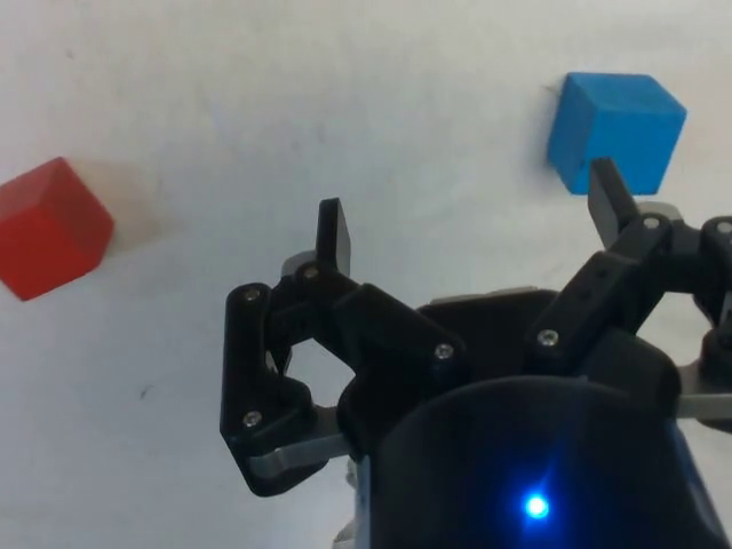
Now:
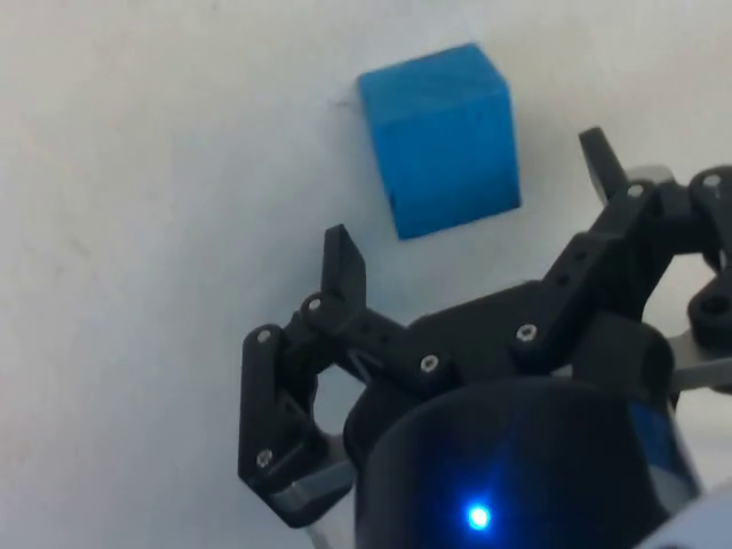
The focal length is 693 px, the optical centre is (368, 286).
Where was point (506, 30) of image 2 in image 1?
[672, 74]
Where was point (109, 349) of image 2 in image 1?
[292, 218]
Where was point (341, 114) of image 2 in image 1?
[544, 95]
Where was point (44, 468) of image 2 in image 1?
[186, 301]
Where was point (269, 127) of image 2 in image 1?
[493, 88]
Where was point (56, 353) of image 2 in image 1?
[253, 209]
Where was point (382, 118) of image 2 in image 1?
[602, 106]
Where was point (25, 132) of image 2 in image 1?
[333, 35]
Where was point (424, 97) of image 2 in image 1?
[628, 102]
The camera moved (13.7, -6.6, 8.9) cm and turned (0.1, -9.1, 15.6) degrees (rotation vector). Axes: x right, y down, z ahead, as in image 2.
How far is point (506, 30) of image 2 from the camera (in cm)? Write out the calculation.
Match in image 1: (672, 74)
Lens distortion: small
With the camera's turn undone = (672, 74) rotated by (-0.1, 9.1, -15.6) degrees = (736, -37)
Shift in x = 736 − 506 = 230 px
Pixels from centre = 736 − 368 = 368 px
Depth = (focal length × move right − pixels from centre × move ahead) ÷ shift = (693 × 13.7 − 368 × 8.9) ÷ 230 = (9494.1 − 3275.2) ÷ 230 = 6218.9 ÷ 230 = 27.0 cm
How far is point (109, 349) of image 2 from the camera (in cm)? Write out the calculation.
Match in image 1: (292, 218)
Lens distortion: small
With the camera's turn undone = (292, 218) rotated by (-0.1, 9.1, -15.6) degrees = (386, 228)
Shift in x = 386 − 109 = 277 px
Pixels from centre = 386 − 368 = 18 px
Depth = (focal length × move right − pixels from centre × move ahead) ÷ shift = (693 × 13.7 − 18 × 8.9) ÷ 277 = (9494.1 − 160.2) ÷ 277 = 9333.9 ÷ 277 = 33.7 cm
